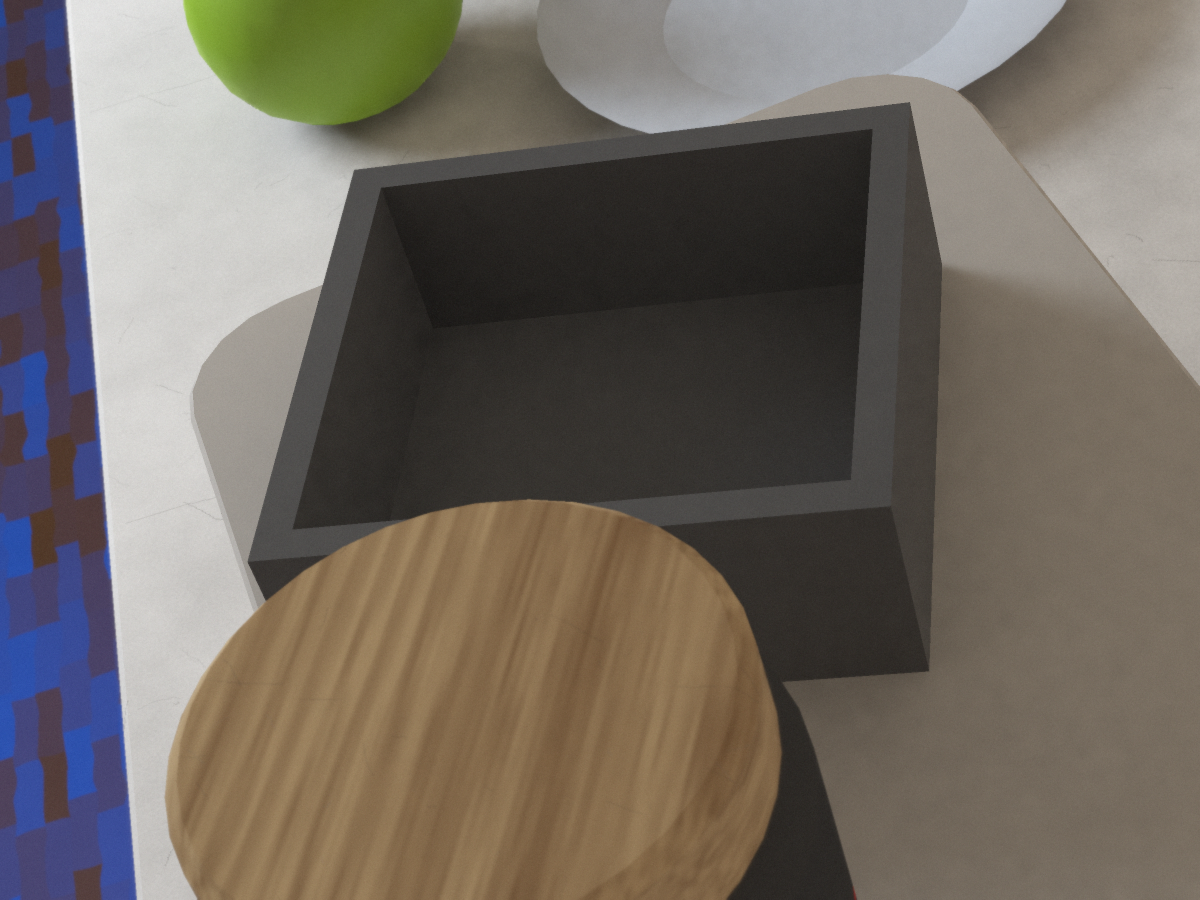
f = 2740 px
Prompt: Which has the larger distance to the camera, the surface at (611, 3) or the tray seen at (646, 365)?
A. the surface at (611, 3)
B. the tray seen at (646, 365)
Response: A

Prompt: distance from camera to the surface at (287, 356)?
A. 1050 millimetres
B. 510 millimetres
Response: B

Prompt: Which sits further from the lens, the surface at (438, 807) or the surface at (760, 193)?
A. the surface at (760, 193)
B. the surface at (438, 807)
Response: A

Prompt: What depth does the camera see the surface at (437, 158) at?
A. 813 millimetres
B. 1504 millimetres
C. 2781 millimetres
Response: A

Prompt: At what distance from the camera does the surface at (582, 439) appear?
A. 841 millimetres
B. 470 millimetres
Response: B

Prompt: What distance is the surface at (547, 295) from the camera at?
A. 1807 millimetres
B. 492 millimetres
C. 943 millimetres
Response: B

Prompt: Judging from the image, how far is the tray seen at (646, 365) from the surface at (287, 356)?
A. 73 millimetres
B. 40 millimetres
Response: A

